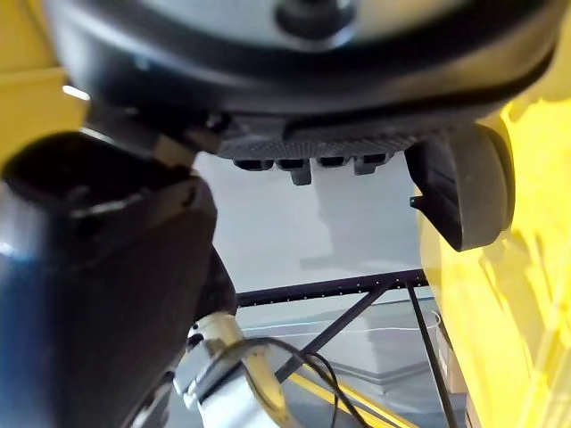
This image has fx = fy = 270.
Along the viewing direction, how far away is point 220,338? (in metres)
That's 0.232 m.
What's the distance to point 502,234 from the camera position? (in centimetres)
26.7 cm, roughly.
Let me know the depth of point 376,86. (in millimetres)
Somewhere near 49 mm.
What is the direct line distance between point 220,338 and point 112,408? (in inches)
About 7.7 in, straight-line.
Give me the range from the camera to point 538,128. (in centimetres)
18.1 cm from the camera.
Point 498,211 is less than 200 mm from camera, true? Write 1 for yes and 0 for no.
0
